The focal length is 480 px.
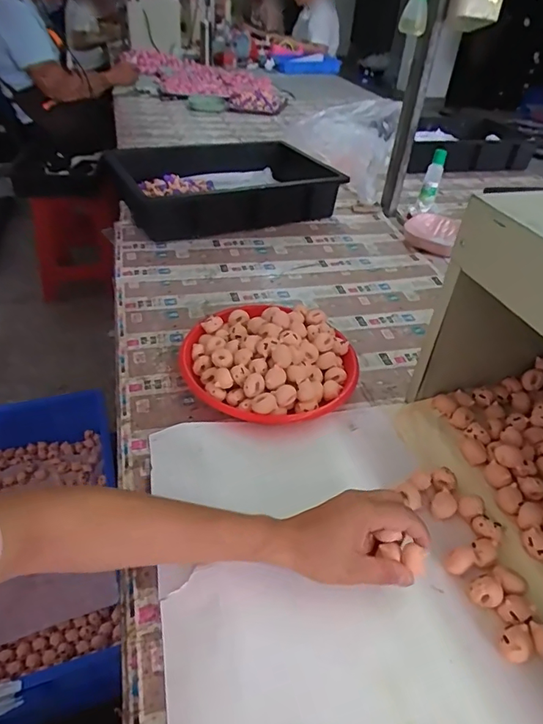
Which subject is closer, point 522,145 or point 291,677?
point 291,677

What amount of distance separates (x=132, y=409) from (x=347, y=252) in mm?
558

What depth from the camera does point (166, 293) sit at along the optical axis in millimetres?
808

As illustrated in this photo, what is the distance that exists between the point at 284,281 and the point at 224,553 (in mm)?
554

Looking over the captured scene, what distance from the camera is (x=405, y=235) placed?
998 millimetres

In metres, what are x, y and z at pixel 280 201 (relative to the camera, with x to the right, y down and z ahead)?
(0.018, -0.325, 0.976)

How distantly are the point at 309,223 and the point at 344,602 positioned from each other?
0.809 meters

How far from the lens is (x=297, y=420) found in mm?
589

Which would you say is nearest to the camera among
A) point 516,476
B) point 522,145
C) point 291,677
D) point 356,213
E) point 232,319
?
point 291,677

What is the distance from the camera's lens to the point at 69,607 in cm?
90.9

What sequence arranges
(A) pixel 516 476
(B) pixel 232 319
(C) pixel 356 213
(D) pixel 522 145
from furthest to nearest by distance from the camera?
(D) pixel 522 145
(C) pixel 356 213
(B) pixel 232 319
(A) pixel 516 476

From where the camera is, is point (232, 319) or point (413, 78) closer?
point (232, 319)

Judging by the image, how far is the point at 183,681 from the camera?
0.379 metres

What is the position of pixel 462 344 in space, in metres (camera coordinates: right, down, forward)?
(0.231, -0.021, 0.583)

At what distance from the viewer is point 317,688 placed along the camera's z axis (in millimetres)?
379

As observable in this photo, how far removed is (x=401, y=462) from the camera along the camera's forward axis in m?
0.559

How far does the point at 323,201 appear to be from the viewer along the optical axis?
1019 millimetres

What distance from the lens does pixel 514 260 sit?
17.33 inches

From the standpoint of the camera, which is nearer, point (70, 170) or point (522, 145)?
point (522, 145)

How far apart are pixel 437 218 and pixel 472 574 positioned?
792 mm

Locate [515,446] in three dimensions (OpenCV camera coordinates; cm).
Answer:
(27.7, 9.6, 54.7)

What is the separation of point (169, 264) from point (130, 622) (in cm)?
62.2

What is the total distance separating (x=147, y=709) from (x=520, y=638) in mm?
312
